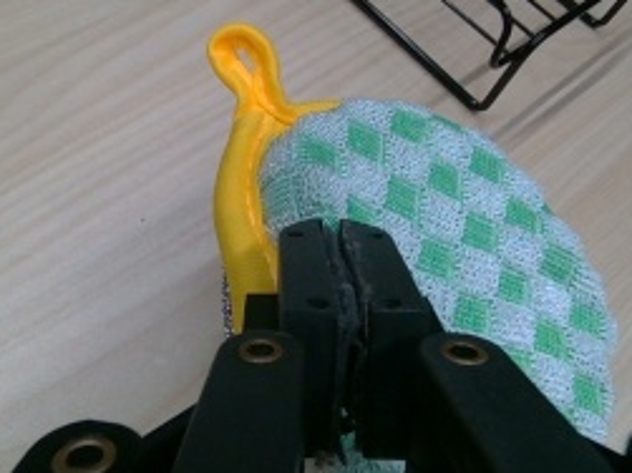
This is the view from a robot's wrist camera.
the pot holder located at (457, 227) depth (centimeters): 14.8
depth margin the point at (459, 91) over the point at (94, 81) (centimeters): 3.6
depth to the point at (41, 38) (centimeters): 22.0
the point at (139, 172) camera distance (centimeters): 20.1
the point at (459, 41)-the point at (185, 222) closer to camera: point at (185, 222)
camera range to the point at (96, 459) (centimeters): 6.0
